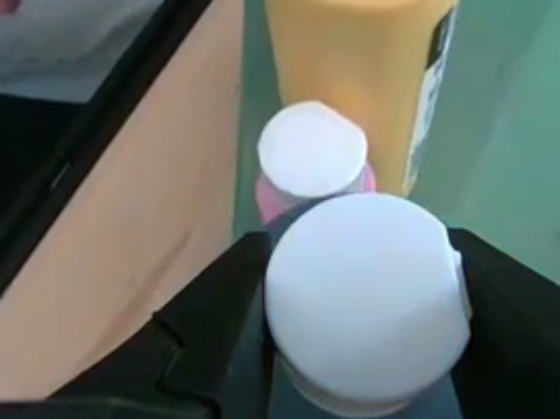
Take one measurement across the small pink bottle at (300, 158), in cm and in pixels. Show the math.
Real size ≈ 2.7 cm
Opposite edges: (261, 171), (365, 137)
Apparent size = √((365 − 261)² + (171 − 137)²) = 109 px
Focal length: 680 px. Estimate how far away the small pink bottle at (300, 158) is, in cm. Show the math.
Depth = focal length × real size ÷ apparent size = 680 × 2.7 ÷ 109 = 16.8 cm
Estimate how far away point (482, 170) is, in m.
0.269
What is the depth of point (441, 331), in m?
0.084
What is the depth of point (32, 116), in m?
0.552
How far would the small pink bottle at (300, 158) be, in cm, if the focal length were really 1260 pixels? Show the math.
Depth = focal length × real size ÷ apparent size = 1260 × 2.7 ÷ 109 = 31.2 cm
